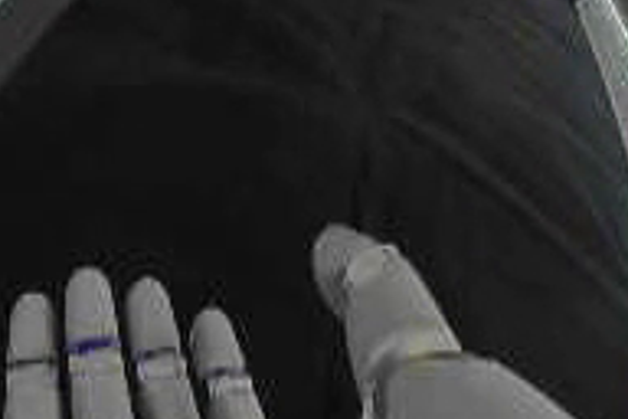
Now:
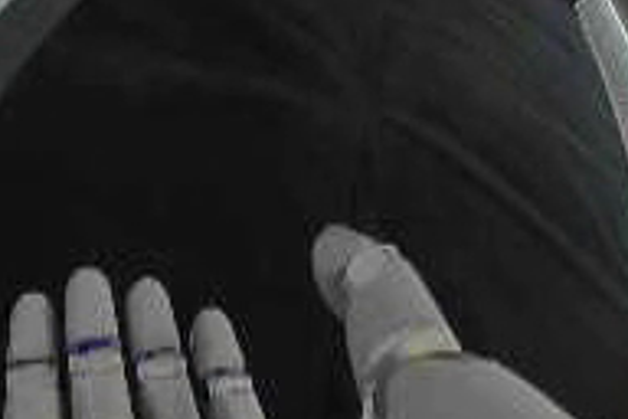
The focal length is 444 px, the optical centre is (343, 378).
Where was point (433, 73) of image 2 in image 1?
[433, 72]
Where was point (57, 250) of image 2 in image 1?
[56, 250]
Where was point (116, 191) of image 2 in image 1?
[115, 189]
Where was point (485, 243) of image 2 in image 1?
[485, 242]
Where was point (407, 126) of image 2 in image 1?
[407, 124]
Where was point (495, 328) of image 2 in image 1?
[495, 328]
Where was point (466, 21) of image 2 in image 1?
[466, 19]
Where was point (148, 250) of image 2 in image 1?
[148, 250]
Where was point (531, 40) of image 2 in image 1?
[531, 39]
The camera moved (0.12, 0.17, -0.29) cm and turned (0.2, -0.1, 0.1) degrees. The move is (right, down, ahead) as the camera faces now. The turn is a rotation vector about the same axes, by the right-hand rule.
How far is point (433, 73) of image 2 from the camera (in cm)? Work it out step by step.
Match in image 1: (433, 72)
Lens distortion: too large to triangulate
Depth ≈ 115.2 cm
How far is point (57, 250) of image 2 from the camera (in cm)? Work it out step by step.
Match in image 1: (56, 250)
Lens distortion: too large to triangulate
Depth ≈ 55.8 cm
